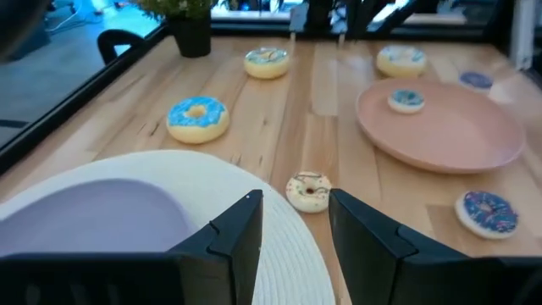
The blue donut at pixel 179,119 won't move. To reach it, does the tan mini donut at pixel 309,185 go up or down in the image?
up

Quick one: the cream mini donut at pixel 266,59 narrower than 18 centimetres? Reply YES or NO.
YES

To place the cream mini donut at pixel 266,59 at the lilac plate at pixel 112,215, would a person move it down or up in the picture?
down

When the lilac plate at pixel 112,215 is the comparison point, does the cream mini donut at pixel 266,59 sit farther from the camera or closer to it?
farther

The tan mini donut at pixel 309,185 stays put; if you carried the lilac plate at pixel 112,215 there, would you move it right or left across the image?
right

